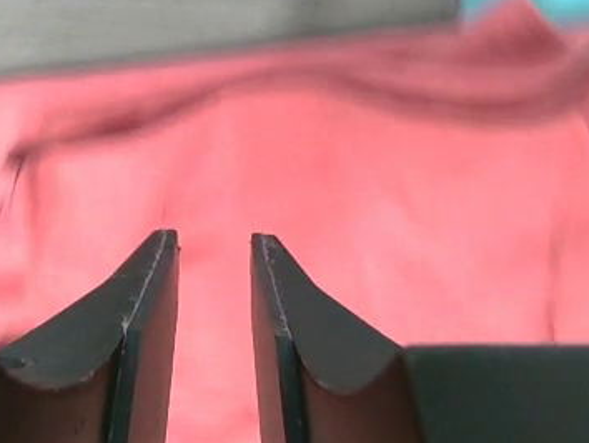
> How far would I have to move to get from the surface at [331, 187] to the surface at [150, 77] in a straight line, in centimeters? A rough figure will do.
7 cm or so.
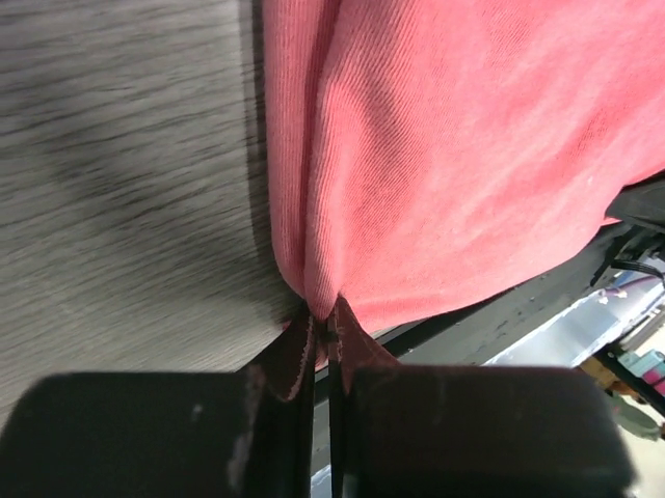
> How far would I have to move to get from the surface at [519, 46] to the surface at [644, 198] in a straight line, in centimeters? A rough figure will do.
16 cm or so.
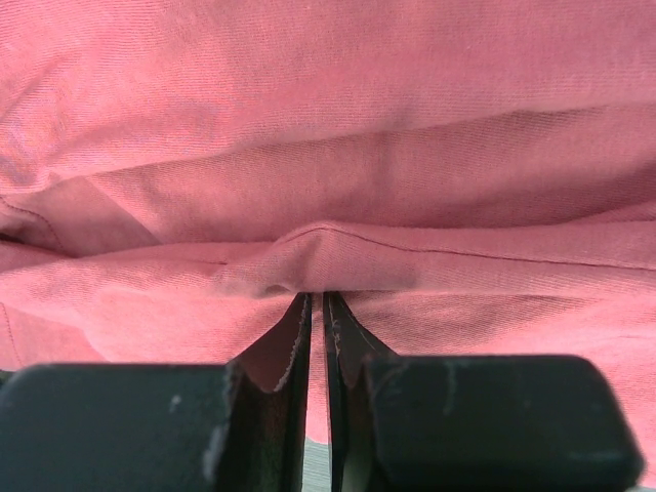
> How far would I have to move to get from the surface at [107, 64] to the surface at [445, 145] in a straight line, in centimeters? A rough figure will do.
10 cm or so.
